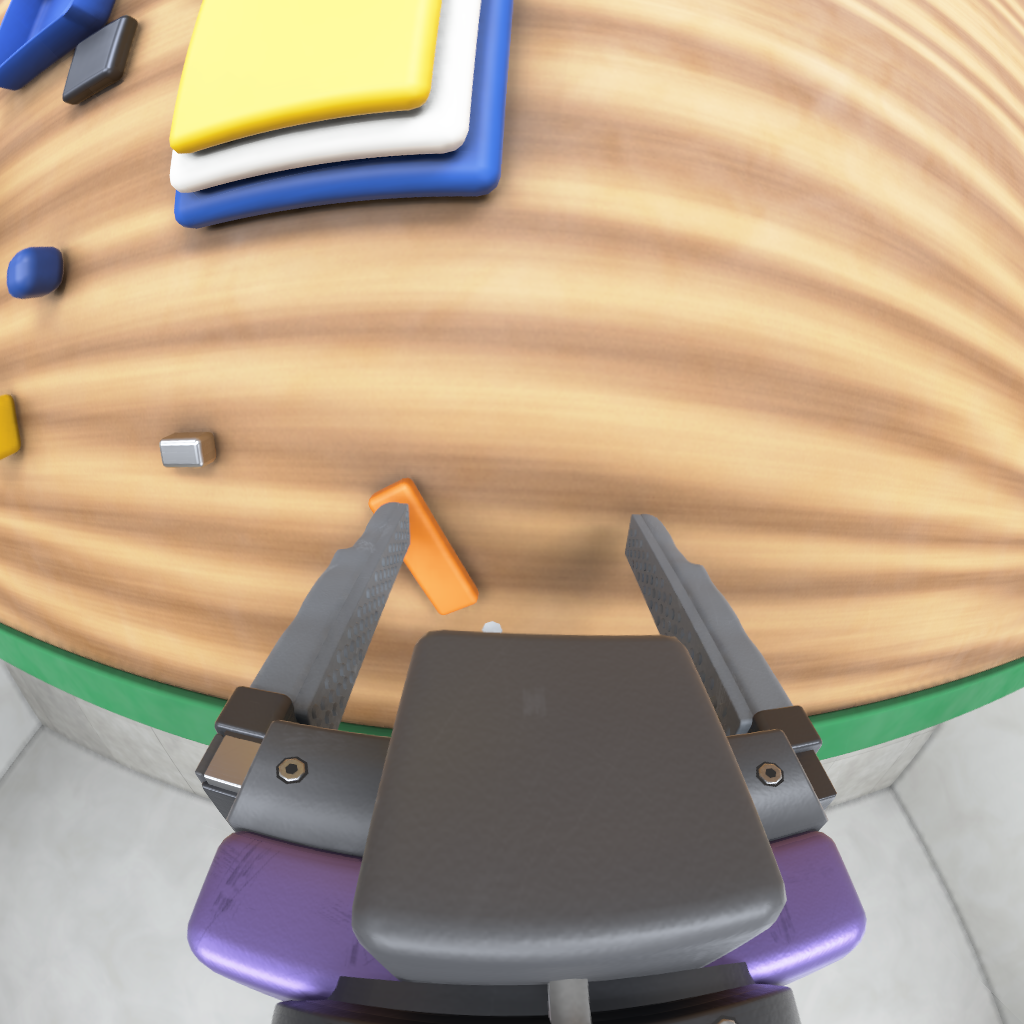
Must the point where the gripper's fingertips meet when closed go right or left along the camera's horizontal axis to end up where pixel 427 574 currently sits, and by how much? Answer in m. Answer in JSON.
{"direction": "left", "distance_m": 0.038}

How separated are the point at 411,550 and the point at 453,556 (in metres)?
0.018

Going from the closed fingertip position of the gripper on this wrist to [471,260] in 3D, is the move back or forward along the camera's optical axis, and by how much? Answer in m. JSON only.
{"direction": "back", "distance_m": 0.020}

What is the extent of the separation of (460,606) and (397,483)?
0.060 meters

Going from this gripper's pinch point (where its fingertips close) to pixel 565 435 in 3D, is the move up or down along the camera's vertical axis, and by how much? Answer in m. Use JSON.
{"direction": "up", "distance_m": 0.036}

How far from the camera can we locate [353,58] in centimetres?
7.9

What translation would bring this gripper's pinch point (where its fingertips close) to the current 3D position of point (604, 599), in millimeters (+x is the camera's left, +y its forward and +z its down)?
(-40, 37, 34)

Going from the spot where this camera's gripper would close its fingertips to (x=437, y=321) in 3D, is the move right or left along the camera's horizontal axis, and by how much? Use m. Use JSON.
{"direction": "left", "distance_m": 0.030}

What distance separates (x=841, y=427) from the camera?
17.1 centimetres

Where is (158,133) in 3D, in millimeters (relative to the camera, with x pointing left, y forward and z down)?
(160, 112, -171)

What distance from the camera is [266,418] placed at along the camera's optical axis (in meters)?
0.171

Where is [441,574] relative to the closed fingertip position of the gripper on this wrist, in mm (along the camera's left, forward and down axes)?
(32, 20, 20)

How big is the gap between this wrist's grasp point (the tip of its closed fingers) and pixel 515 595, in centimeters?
4.8

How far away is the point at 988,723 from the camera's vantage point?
1.157m

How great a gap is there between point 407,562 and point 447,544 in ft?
0.060

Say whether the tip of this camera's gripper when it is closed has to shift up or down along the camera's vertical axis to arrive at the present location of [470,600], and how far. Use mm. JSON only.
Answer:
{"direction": "down", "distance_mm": 31}

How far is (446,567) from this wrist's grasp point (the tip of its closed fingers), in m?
0.039

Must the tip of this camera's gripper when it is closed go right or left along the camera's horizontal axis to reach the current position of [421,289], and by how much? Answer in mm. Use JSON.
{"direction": "left", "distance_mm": 36}

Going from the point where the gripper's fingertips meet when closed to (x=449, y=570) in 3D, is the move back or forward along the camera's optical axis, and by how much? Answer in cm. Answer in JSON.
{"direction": "forward", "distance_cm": 1.9}

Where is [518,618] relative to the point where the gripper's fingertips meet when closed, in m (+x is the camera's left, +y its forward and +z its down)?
(0.000, 0.041, 0.043)
